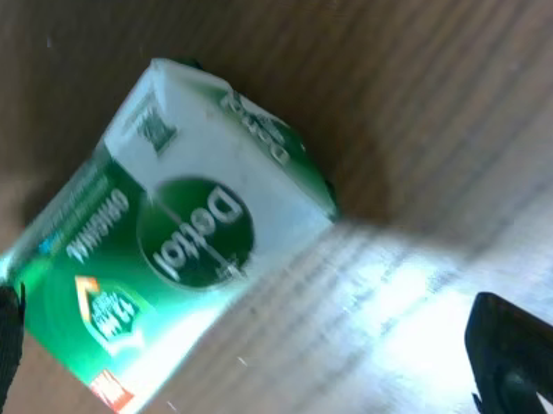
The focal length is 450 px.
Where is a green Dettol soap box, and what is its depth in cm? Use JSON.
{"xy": [196, 200], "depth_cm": 10.2}
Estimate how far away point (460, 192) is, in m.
0.117
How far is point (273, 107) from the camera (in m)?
0.123
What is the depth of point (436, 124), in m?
0.115
